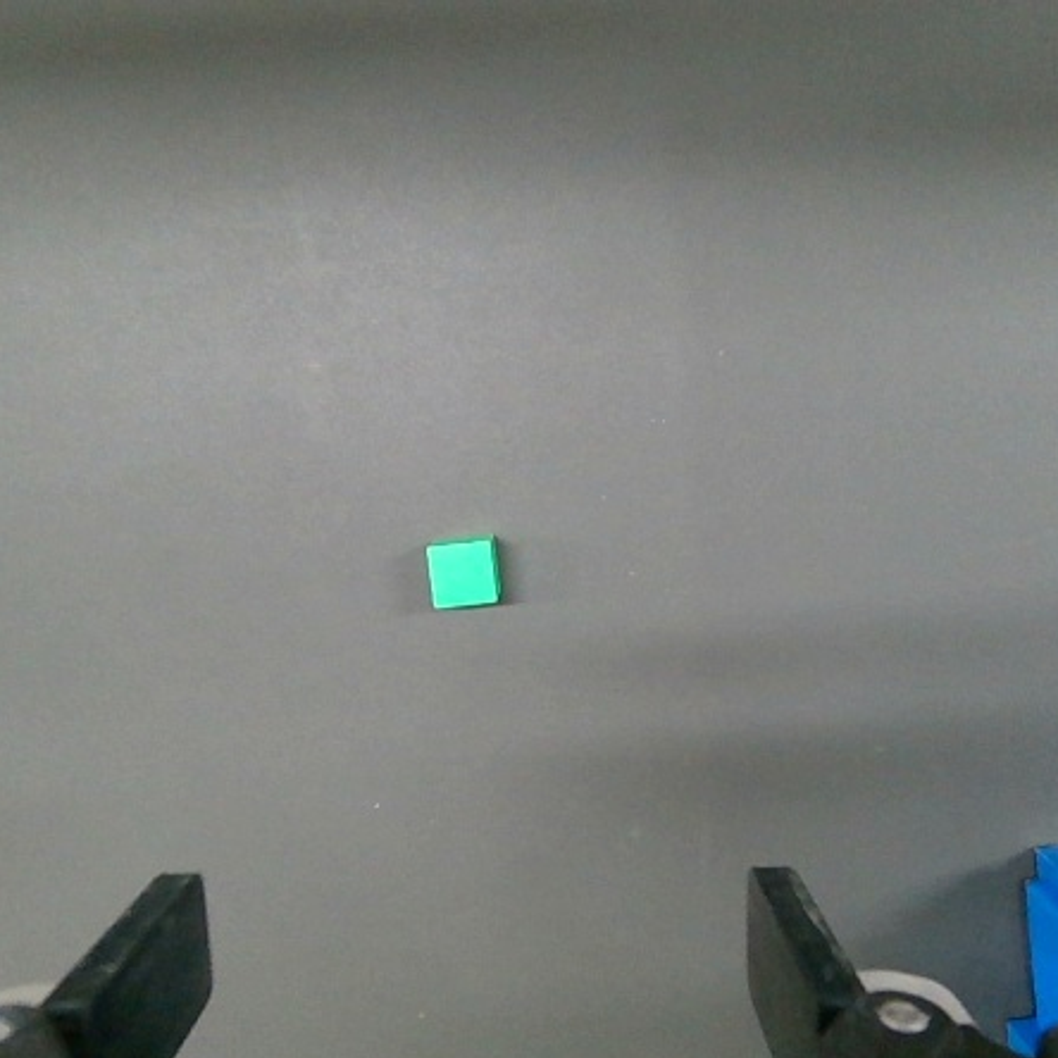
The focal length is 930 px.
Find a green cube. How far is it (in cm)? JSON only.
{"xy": [463, 575], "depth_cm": 53.1}
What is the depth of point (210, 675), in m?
0.556
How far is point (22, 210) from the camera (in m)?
0.518
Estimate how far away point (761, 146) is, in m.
0.512
